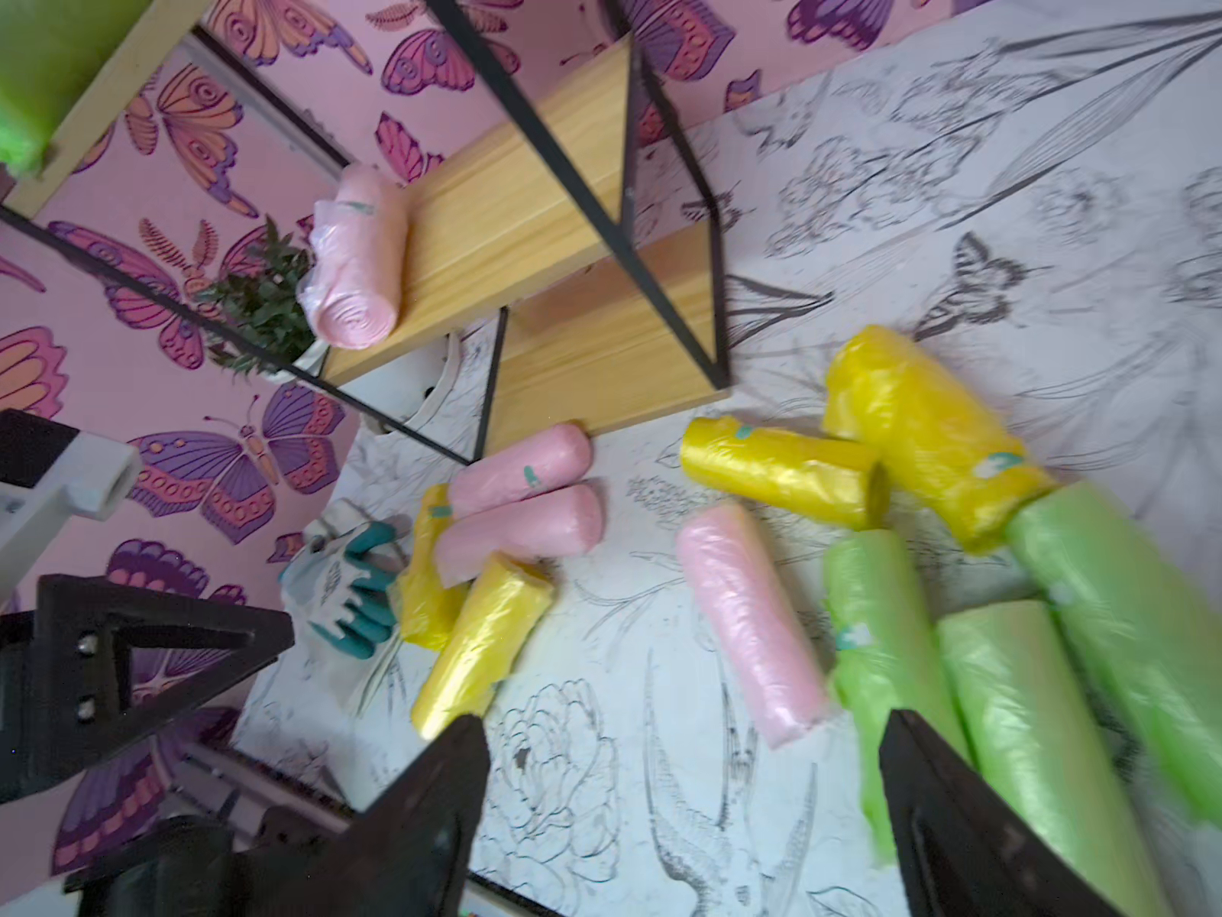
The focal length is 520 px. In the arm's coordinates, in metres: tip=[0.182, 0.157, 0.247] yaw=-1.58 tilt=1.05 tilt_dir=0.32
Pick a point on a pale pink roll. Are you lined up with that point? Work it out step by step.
Pale pink roll: at (728, 565)
Going straight down, the gripper lands at: (905, 750)
Offset right in the picture ≈ -0.080 m
Offset up in the picture ≈ 0.094 m
Picture right, in the arm's axes = (cos(yaw), sin(yaw)) = (cos(-1.58), sin(-1.58)) = (-0.009, -1.000)
Picture up, in the arm's axes = (-sin(yaw), cos(yaw)) = (1.000, -0.009)
Move = offset right × picture right + offset up × picture up = -0.080 × (-0.009, -1.000) + 0.094 × (1.000, -0.009) = (0.095, 0.079) m
Target = tip + move = (0.182, 0.157) + (0.095, 0.079) = (0.277, 0.236) m
Distance to move = √(0.095² + 0.079²) = 0.124 m
Lined up (within 0.02 m)? 0.124 ≥ 0.02, so no
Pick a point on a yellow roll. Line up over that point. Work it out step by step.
Yellow roll: at (809, 475)
Going straight down, the gripper lands at: (905, 750)
Offset right in the picture ≈ -0.021 m
Offset up in the picture ≈ 0.138 m
Picture right, in the arm's axes = (cos(yaw), sin(yaw)) = (cos(-1.58), sin(-1.58)) = (-0.009, -1.000)
Picture up, in the arm's axes = (-sin(yaw), cos(yaw)) = (1.000, -0.009)
Move = offset right × picture right + offset up × picture up = -0.021 × (-0.009, -1.000) + 0.138 × (1.000, -0.009) = (0.138, 0.020) m
Target = tip + move = (0.182, 0.157) + (0.138, 0.020) = (0.320, 0.177) m
Distance to move = √(0.138² + 0.020²) = 0.139 m
Lined up already (within 0.02 m)? 0.139 ≥ 0.02, so no
